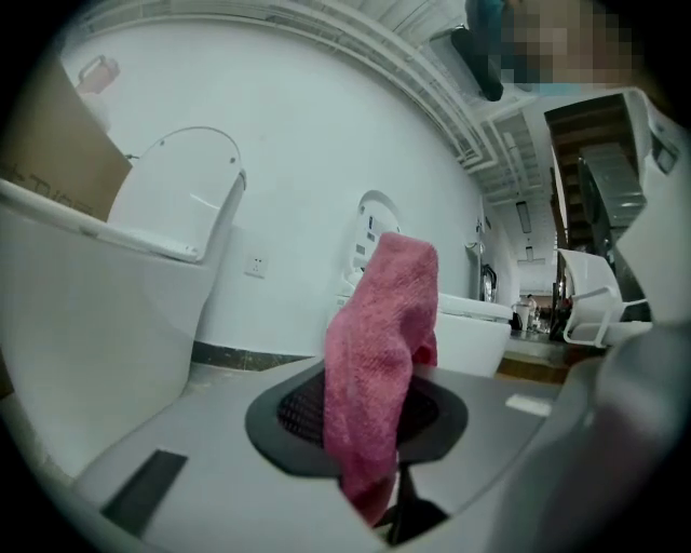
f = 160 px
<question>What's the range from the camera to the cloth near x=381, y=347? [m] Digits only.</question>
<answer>0.064</answer>
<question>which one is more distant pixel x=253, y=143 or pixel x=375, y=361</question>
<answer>pixel x=253, y=143</answer>
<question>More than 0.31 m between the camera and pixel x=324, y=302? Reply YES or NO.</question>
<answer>YES</answer>
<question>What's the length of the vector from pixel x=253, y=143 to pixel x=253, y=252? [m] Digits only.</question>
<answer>0.546</answer>
